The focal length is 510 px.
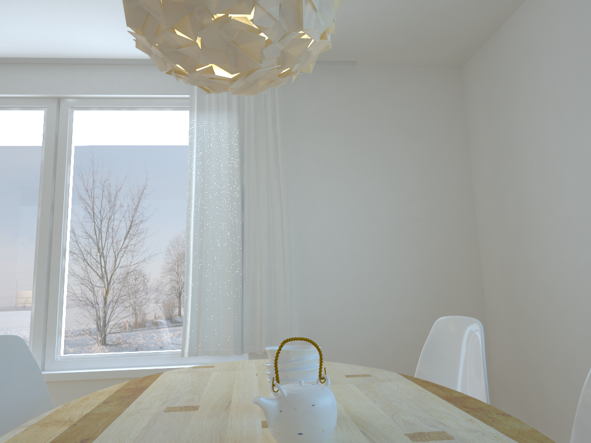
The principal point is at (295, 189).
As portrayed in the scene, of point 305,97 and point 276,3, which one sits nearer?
point 276,3

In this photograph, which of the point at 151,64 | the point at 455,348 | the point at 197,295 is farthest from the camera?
the point at 151,64

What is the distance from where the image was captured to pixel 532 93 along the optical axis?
119 inches

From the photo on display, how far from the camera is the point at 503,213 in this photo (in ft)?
11.2

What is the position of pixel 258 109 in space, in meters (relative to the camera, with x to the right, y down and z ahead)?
(-0.27, -0.59, 3.75)

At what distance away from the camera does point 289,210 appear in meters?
3.62

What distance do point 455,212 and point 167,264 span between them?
83.9 inches

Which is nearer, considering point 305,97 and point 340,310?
point 340,310

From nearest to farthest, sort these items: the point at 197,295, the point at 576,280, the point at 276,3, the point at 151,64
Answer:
the point at 276,3 → the point at 576,280 → the point at 197,295 → the point at 151,64

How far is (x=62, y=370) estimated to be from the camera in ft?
11.2

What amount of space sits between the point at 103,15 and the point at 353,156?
1.93 metres

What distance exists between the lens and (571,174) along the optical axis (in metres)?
2.68

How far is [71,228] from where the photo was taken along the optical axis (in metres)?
3.62

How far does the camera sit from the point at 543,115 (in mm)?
2925

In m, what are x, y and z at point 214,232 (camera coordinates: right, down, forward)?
(-0.55, 0.30, 3.51)

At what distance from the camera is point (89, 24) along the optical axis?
3209 mm

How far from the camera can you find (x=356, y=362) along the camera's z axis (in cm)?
352

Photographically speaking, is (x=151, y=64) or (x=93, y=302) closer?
(x=93, y=302)

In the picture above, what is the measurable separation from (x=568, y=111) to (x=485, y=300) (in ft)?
5.11

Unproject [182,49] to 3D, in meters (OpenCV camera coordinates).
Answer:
(-0.29, -0.36, 1.32)

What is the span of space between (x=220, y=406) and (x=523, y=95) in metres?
2.64

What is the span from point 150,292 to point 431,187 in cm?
218

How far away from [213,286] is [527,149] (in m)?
2.18
